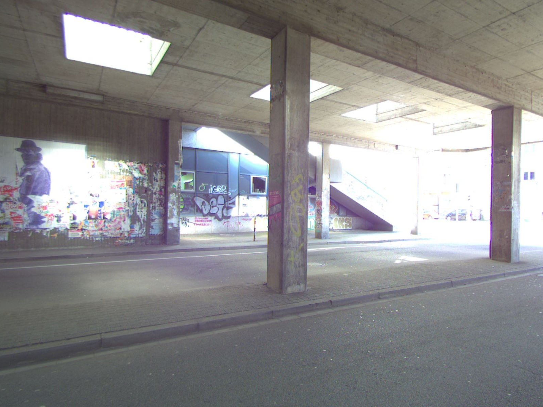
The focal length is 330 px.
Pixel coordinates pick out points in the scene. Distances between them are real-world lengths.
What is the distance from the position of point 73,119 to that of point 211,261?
6.68 meters

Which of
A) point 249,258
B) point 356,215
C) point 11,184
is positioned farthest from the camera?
point 356,215

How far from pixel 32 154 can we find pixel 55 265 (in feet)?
14.5

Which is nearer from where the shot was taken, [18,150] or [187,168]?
[18,150]

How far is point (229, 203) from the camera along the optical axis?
1752 centimetres

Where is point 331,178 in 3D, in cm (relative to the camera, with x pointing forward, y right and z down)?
(1700, 310, -123)

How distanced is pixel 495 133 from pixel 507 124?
12.6 inches

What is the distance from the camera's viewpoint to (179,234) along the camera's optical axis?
15.4 metres

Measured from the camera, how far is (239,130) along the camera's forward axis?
1412 centimetres

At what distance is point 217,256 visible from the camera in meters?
9.71

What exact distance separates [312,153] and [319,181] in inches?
58.8

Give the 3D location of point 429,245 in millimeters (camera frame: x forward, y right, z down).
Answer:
(13024, 6269, 1582)

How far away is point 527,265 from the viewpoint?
8.08m

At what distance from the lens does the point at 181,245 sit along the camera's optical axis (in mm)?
11847

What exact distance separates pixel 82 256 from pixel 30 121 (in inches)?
175

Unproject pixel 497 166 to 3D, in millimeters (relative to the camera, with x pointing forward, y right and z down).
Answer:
(8937, 6184, -980)

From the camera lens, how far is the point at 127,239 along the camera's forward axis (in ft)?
39.0

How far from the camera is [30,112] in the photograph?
34.5 ft

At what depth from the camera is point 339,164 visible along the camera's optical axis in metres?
21.2

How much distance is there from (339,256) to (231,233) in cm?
776

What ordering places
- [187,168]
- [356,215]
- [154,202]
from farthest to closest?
[356,215]
[187,168]
[154,202]

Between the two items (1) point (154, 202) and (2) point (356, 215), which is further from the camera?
(2) point (356, 215)

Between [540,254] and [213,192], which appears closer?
[540,254]
